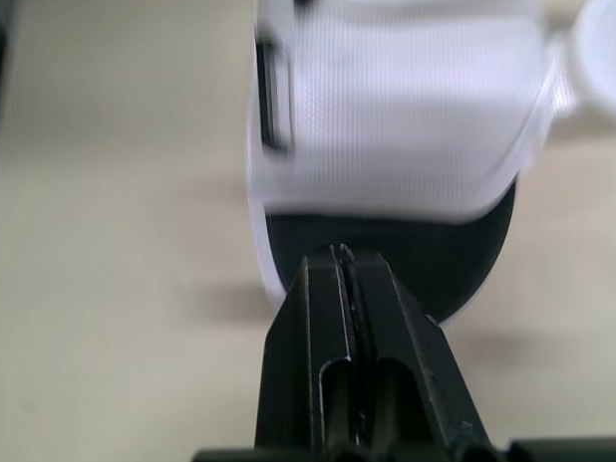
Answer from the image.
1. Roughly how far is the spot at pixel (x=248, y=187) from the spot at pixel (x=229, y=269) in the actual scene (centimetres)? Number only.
3.0
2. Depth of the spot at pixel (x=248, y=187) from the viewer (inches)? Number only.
5.6
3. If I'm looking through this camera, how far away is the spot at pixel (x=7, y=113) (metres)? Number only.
0.143
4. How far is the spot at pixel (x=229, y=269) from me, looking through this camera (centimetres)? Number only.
13.9
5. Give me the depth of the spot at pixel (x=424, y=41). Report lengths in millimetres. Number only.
103
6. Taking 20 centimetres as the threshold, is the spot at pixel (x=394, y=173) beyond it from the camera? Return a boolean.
false
